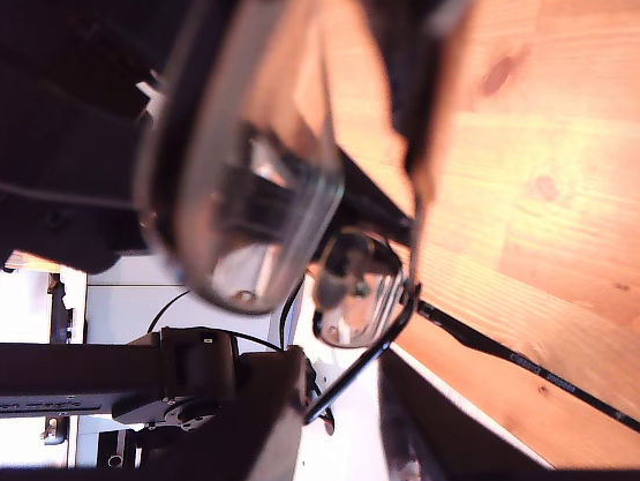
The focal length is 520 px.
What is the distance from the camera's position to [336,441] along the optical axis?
449 mm

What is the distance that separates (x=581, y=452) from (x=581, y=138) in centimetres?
16.2

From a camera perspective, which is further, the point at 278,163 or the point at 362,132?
the point at 362,132

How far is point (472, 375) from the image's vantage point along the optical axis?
1.099 feet

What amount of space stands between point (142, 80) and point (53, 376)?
326mm

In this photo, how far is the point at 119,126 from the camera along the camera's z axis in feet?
0.291

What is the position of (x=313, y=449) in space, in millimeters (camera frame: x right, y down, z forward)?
(-6, 196, 486)

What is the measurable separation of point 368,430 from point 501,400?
131mm

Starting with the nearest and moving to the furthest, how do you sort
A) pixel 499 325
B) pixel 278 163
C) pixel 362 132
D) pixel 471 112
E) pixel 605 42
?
1. pixel 278 163
2. pixel 605 42
3. pixel 499 325
4. pixel 471 112
5. pixel 362 132

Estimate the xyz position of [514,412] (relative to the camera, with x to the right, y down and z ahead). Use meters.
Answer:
(0.114, 0.101, 0.302)

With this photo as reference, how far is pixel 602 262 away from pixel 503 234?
6.9 cm

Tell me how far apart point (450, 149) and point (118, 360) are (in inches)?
11.60

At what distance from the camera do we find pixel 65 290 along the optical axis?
2456 millimetres

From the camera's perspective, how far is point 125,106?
0.114 metres

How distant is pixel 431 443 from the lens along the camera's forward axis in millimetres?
84

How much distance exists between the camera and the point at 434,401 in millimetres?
98

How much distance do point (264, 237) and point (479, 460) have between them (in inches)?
1.87

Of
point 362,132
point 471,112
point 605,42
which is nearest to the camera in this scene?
point 605,42

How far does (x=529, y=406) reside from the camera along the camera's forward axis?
0.960 feet

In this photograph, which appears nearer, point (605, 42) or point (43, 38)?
point (43, 38)

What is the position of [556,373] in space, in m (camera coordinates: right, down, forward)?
(0.127, 0.072, 0.278)

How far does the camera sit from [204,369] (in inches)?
16.94

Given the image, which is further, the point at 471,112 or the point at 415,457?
the point at 471,112
